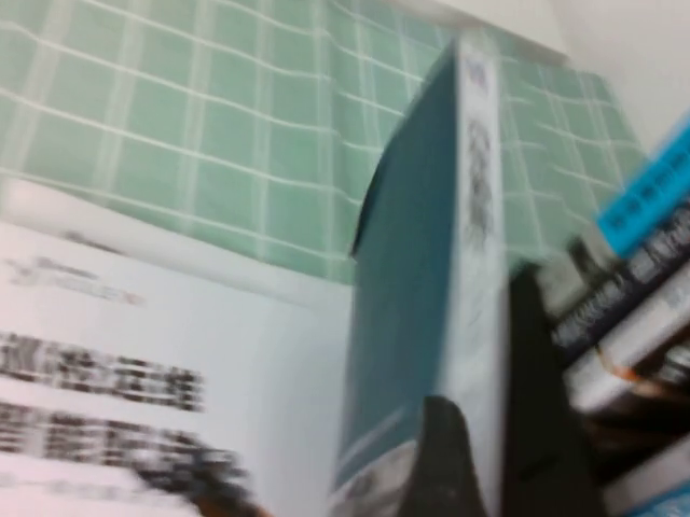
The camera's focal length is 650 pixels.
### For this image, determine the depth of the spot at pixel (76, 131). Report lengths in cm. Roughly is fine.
Close to 30 centimeters.

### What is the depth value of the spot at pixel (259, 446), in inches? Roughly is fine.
About 10 inches.

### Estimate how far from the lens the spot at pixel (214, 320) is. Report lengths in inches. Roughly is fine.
Roughly 11 inches from the viewpoint.

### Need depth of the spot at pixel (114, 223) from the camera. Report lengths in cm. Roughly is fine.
Depth: 28 centimeters.

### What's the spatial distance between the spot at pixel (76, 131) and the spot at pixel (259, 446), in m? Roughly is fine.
It comes to 0.16 meters.

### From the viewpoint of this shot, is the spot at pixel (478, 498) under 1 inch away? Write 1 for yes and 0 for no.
0

